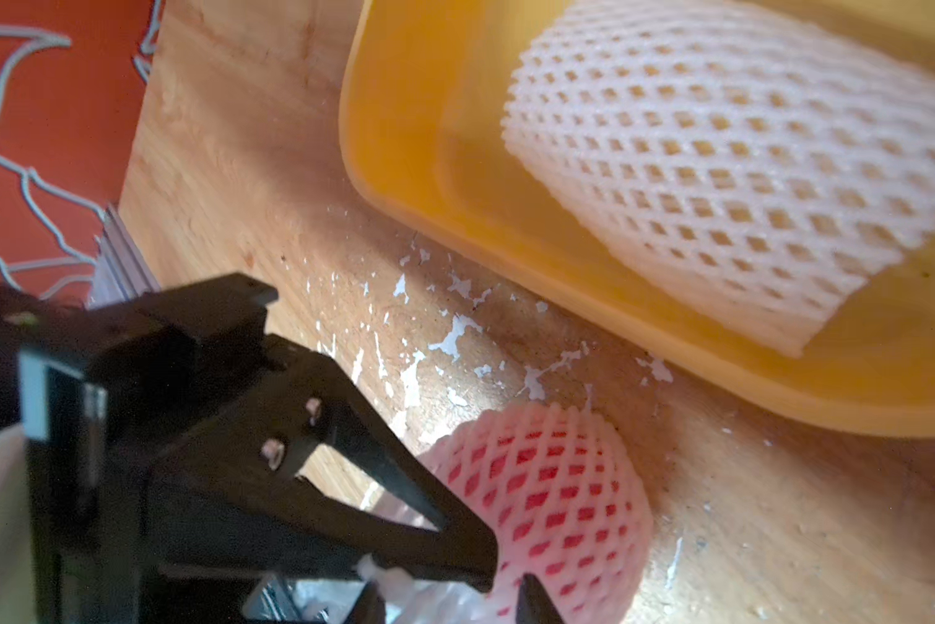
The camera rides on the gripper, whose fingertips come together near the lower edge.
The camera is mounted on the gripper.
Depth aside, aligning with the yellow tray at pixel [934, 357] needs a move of 143 millimetres to the right and 33 millimetres up.
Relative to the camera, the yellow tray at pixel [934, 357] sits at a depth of 124 millimetres.
